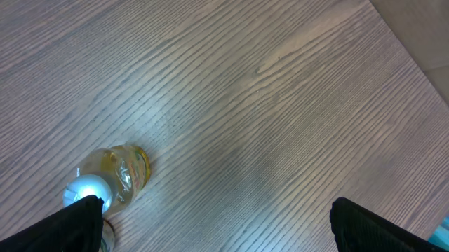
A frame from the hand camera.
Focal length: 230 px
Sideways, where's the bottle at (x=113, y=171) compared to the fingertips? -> Approximately 4 inches to the left.
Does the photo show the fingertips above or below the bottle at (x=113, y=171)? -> In the photo, the fingertips are below the bottle at (x=113, y=171).
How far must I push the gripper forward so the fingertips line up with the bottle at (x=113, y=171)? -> Around 3 inches forward.
